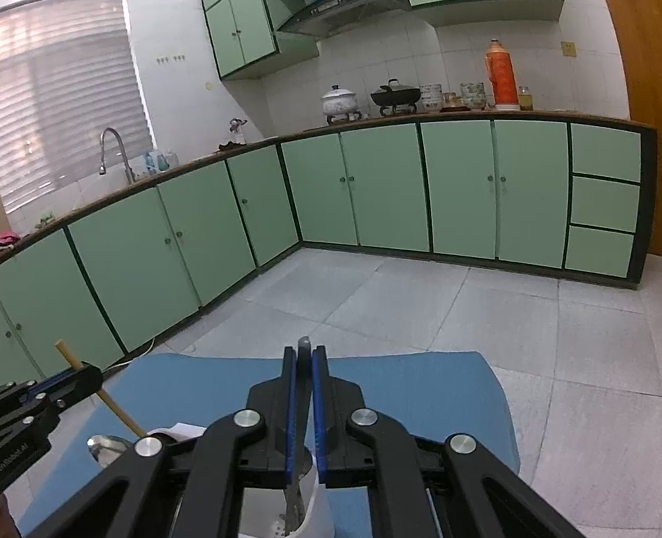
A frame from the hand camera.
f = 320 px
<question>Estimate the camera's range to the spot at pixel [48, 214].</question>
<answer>About 1.2 meters from the camera.</answer>
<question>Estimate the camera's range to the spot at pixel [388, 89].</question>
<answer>About 1.5 meters from the camera.</answer>
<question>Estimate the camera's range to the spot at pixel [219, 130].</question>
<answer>About 2.2 meters from the camera.</answer>
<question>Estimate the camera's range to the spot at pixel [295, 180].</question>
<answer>About 2.0 meters from the camera.</answer>
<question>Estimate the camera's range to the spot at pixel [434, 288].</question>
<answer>About 1.5 meters from the camera.</answer>
